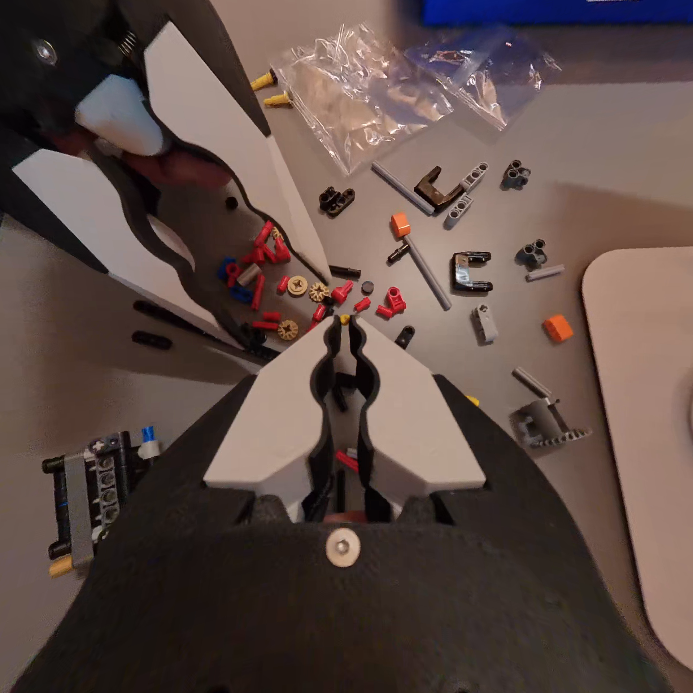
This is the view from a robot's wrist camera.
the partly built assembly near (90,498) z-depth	5.9 inches
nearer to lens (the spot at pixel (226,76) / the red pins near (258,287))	the spot at pixel (226,76)
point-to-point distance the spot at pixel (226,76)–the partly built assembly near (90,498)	7.9 inches
